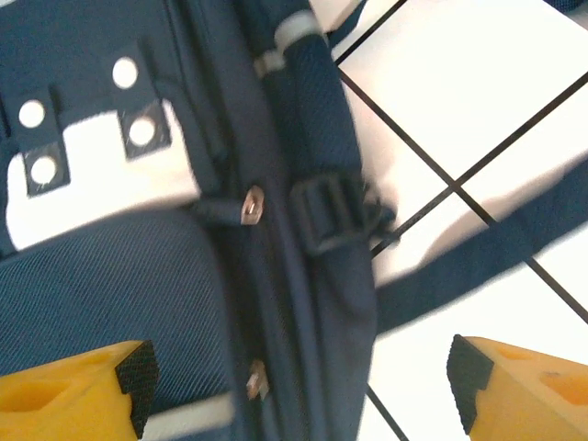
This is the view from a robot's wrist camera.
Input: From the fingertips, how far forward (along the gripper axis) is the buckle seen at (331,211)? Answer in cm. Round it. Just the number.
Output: 8
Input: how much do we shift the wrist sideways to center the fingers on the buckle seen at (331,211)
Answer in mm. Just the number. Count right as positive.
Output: +15
